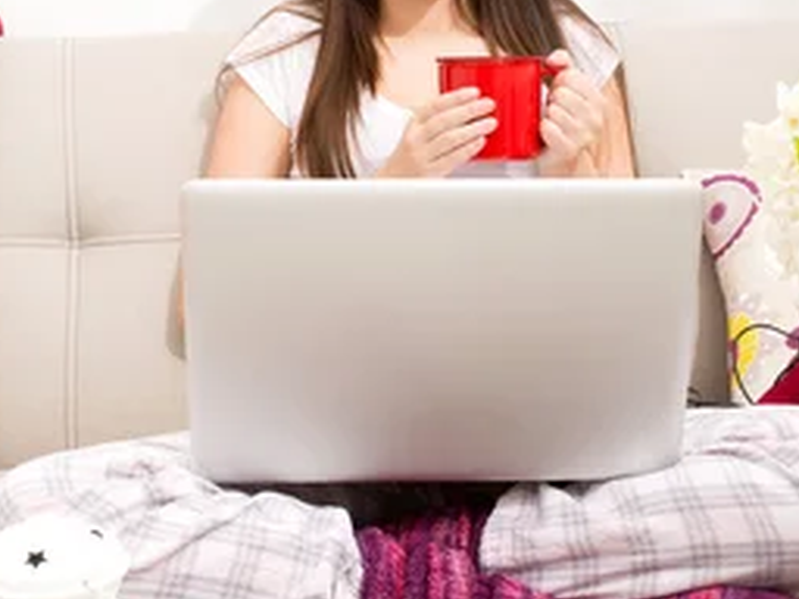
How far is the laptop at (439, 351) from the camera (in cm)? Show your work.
Endpoints: (183, 331), (698, 331)
Actual size ≈ 36.0 cm
Size in the image = 698 - 183 = 515 px
Focal length ≈ 1680 px
Distance = focal length × actual size / size in the image = 1680 × 36.0 / 515 = 117.4 cm
